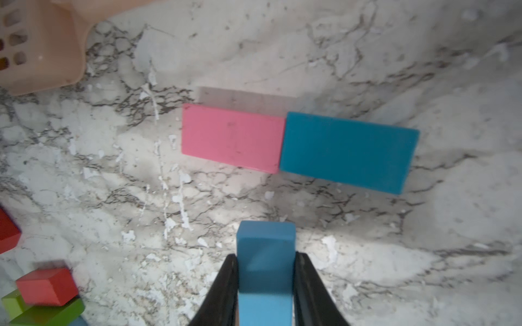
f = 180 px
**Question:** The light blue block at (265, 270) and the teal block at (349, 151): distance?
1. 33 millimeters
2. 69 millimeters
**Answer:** 2. 69 millimeters

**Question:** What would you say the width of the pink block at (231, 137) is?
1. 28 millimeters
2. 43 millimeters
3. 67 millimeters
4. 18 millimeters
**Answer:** 1. 28 millimeters

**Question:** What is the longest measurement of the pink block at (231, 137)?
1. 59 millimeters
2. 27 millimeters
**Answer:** 1. 59 millimeters

